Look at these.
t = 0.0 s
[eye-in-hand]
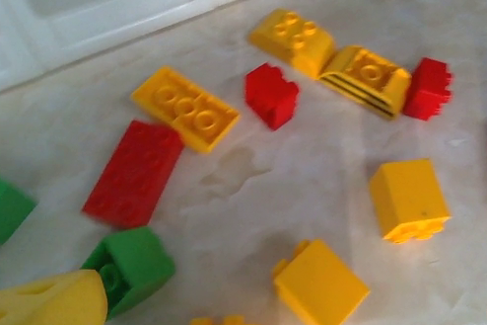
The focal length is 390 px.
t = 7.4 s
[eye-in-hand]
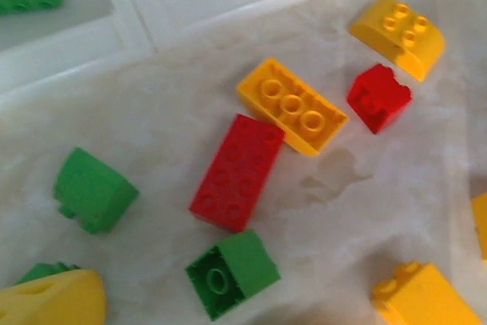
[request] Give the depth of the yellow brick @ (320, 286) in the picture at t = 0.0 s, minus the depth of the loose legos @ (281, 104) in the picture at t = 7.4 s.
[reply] -4.0 centimeters
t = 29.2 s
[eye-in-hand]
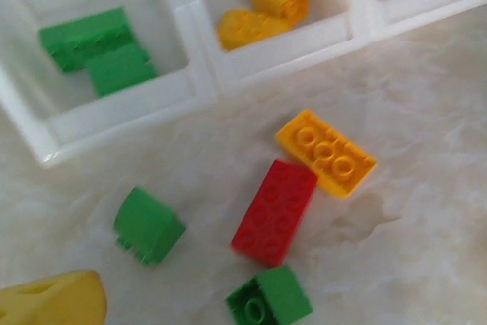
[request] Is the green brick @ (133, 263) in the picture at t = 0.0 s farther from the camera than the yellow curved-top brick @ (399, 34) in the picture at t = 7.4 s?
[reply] no
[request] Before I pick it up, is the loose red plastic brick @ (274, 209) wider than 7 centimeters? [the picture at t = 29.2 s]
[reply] no
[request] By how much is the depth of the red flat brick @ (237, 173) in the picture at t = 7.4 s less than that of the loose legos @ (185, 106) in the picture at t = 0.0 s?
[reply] 3.4 centimeters
